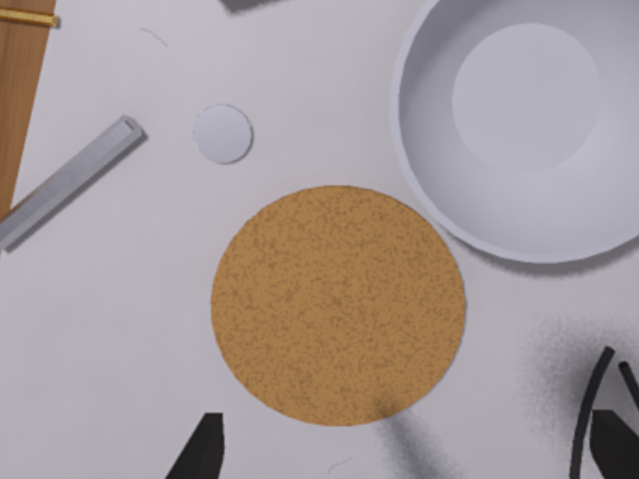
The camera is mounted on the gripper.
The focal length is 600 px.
| pixel (172, 427)/the coin seen at (222, 133) closer to camera | coin seen at (222, 133) |
| camera range to the coaster seen at (338, 306) (inches) | 9.7 |
| est. distance the coin seen at (222, 133) to the coaster seen at (338, 306) (inches) | 3.3 |
